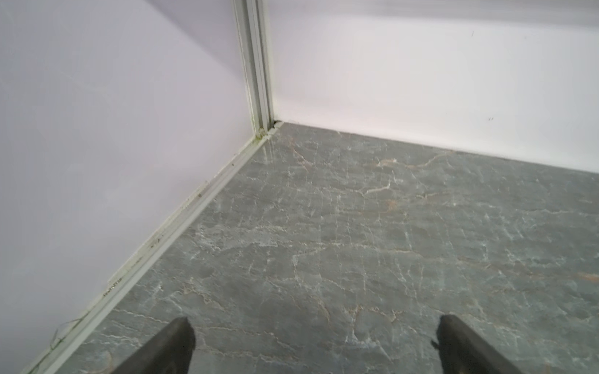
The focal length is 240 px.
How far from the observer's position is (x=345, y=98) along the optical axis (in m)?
0.45

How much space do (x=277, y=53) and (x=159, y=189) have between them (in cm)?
29.9

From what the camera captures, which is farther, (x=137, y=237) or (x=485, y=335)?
(x=137, y=237)

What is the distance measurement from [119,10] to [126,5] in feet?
0.03

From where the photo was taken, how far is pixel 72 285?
24.2cm

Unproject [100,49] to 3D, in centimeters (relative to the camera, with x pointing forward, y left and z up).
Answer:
(23.1, 17.8, 11.5)

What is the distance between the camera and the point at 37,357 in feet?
0.73

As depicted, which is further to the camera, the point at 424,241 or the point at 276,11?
the point at 276,11

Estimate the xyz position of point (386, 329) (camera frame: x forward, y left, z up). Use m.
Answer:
(0.199, -0.073, -0.111)

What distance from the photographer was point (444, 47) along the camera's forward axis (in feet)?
1.17

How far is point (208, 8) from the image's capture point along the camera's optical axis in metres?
0.34

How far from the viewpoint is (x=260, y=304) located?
0.722ft

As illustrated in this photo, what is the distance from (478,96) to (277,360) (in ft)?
1.41

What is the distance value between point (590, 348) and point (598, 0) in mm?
363

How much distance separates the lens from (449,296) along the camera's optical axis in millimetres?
215

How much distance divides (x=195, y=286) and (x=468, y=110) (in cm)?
44.9

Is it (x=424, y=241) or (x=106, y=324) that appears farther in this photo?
(x=424, y=241)

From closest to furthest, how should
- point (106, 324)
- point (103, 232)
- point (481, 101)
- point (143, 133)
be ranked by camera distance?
1. point (106, 324)
2. point (103, 232)
3. point (143, 133)
4. point (481, 101)

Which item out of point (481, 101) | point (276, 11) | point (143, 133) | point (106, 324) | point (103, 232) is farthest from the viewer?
point (276, 11)

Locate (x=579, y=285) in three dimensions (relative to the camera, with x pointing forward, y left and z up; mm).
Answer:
(215, -262, -86)

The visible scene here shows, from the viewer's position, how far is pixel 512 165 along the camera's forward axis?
0.35 metres

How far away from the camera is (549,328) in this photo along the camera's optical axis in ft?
0.62

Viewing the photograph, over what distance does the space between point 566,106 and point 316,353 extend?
0.46m
